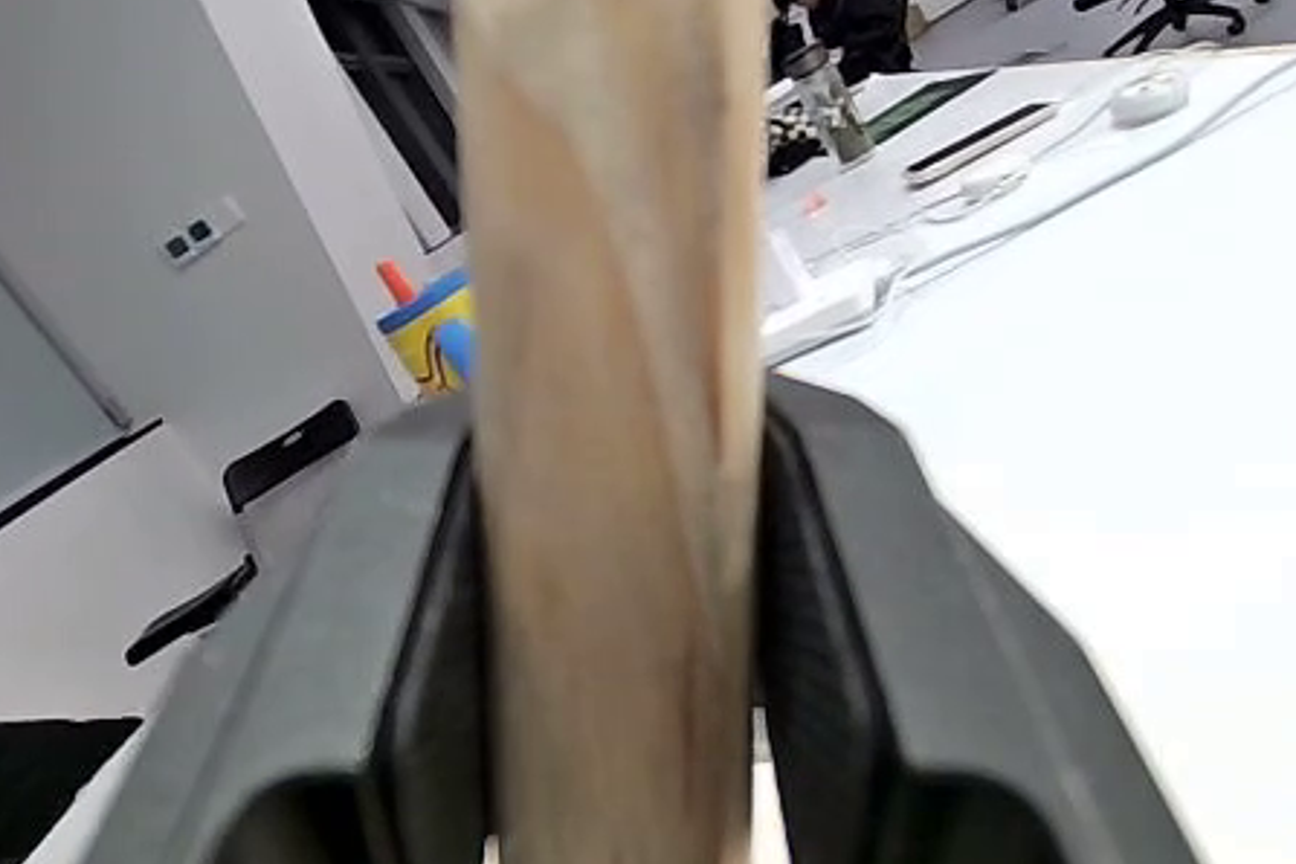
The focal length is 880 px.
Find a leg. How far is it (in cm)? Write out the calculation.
Location: (610, 120)
Opposite edges: (474, 463), (758, 463)
Size in the image = 758 - 474 = 284 px
Actual size ≈ 2.2 cm
Depth = focal length · actual size / size in the image = 880 · 2.2 / 284 = 6.8 cm
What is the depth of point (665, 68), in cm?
6.5
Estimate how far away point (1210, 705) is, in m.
0.24
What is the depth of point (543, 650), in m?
0.07
